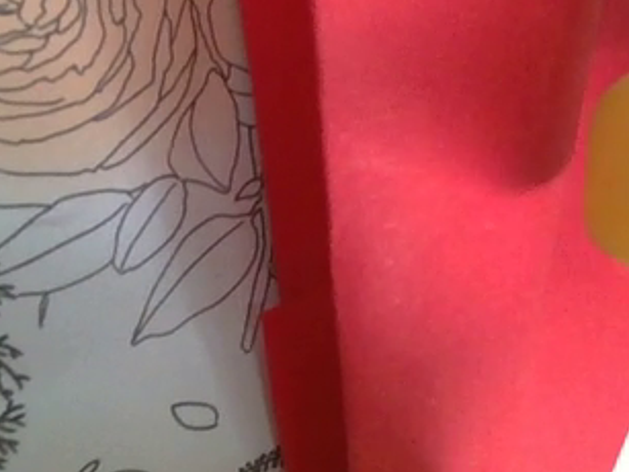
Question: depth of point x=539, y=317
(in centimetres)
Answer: Close to 11.3 cm.

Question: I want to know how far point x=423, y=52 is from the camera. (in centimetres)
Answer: Depth: 9.8 cm.

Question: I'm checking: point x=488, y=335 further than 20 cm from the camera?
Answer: nope

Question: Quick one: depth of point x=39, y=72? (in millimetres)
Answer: Point x=39, y=72 sits about 77 mm away.

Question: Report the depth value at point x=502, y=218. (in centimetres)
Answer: It's about 10.7 cm away.

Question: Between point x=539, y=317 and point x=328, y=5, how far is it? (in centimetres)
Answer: About 5.3 cm apart.

